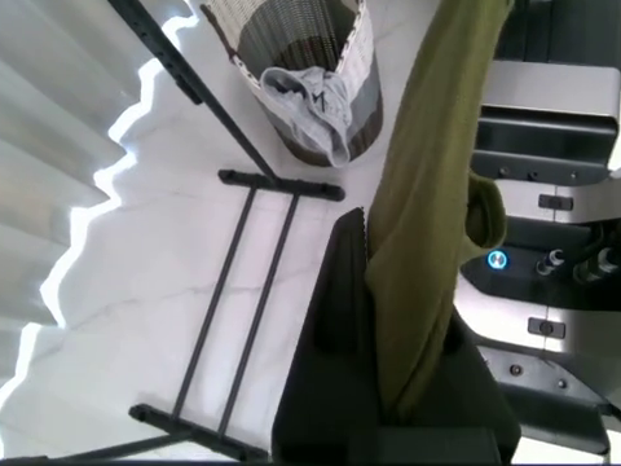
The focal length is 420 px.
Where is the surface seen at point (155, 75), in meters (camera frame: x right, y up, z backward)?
(-0.566, 0.579, -1.571)

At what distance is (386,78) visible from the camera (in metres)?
1.305

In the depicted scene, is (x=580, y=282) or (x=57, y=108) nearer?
(x=580, y=282)

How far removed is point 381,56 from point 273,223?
64.0 cm

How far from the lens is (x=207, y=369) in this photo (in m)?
1.144

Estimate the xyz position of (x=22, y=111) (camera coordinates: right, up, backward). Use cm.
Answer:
(-77.4, 32.6, -116.3)

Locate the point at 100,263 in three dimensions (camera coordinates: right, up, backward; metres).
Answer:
(-0.663, -0.096, -1.359)

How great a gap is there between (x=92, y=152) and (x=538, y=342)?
4.686 feet

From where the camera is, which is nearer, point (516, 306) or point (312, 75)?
point (516, 306)

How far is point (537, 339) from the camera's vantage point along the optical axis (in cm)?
30.3

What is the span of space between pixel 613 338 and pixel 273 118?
87.9 cm

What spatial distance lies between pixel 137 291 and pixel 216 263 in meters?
0.263

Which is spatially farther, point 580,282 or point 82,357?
point 82,357

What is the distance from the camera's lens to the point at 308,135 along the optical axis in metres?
0.777

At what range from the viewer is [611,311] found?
28.2 centimetres

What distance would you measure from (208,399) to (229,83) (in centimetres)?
102.8

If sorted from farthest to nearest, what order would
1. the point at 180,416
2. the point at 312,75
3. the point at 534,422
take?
the point at 180,416 > the point at 312,75 > the point at 534,422

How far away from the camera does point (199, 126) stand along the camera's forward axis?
1.455 m

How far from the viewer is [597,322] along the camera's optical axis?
285mm

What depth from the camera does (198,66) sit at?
154.7cm

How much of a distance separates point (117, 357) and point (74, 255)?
387 mm

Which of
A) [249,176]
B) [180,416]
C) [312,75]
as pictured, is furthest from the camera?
[249,176]

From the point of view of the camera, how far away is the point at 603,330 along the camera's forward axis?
0.908ft
